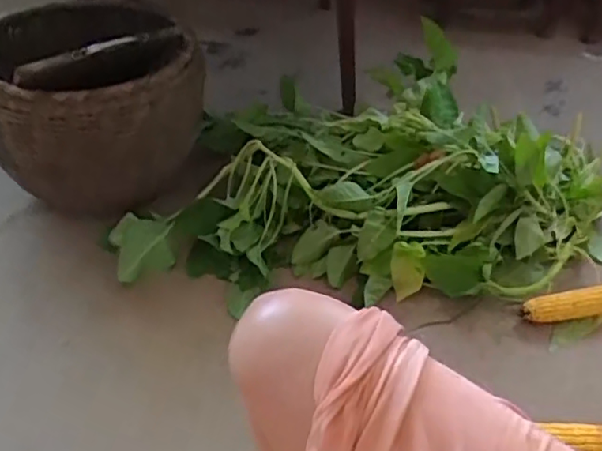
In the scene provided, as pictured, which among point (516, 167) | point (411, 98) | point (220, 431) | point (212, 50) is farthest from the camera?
point (212, 50)

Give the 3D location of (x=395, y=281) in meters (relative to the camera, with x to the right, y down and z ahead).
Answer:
(0.170, 0.100, 1.081)

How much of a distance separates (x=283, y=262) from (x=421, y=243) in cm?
25.9

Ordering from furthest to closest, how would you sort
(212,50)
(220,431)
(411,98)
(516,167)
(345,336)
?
(212,50) → (411,98) → (516,167) → (220,431) → (345,336)

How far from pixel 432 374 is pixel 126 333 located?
2.157 ft

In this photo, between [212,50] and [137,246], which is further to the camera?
[212,50]

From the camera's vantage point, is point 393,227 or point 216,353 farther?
point 393,227

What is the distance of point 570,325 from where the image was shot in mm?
1038

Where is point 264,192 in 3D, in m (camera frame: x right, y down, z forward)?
(-0.068, -0.063, 1.140)

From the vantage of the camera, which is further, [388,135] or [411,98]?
[411,98]

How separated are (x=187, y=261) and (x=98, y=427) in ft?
1.045

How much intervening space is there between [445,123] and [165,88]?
1.746 feet

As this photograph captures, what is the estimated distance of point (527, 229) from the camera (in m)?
1.141

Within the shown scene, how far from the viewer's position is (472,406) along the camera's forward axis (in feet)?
1.427

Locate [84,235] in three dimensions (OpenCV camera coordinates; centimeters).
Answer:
(-40.7, 1.9, 116.8)

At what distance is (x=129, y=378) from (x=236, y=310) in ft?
0.725

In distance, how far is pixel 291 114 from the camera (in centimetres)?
135.6

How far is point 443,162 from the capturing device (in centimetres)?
111.1

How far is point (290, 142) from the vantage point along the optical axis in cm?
126.6

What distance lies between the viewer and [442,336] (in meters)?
1.024

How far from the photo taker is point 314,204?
1100 mm

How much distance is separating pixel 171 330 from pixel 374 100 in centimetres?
69.7

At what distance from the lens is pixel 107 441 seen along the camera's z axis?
0.888 m
